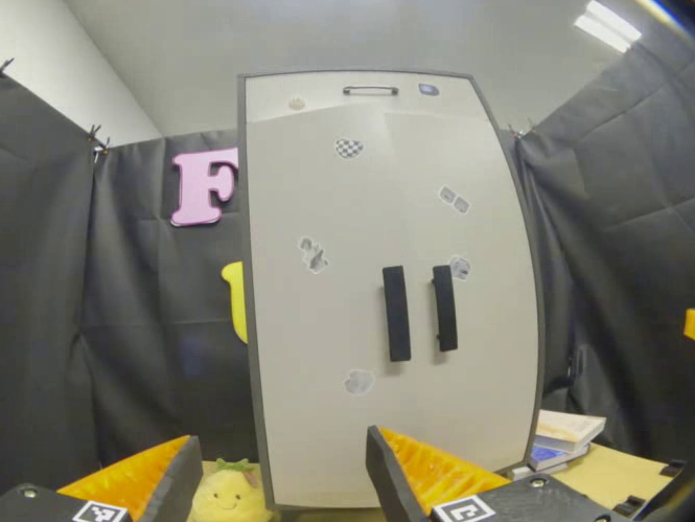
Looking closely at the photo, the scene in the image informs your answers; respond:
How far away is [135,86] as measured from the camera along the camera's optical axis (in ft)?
7.354

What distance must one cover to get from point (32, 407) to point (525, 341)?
1282mm

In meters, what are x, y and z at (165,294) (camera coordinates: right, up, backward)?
(-0.638, -0.134, -1.051)

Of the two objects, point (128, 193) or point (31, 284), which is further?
point (128, 193)

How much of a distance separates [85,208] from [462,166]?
1330 millimetres

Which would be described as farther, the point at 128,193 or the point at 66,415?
the point at 128,193

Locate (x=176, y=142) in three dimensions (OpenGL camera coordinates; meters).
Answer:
(-0.726, 0.605, -1.246)

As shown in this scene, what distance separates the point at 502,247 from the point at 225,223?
964 millimetres

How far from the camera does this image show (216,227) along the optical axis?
1.177m

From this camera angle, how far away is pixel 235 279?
112.7 cm

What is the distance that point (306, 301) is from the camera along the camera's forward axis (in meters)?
0.555

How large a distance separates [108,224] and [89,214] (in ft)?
0.371

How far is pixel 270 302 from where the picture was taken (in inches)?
21.65

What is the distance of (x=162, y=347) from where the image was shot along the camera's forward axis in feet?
3.257

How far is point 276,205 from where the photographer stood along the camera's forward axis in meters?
0.584

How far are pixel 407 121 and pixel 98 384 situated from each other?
1.302 metres

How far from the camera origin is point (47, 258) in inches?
30.51

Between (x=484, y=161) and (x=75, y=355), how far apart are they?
4.447 ft

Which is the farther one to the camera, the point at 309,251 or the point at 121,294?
the point at 121,294

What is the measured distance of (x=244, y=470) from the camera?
623mm

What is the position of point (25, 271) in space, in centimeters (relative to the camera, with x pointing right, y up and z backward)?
(-96.1, -2.7, -66.2)
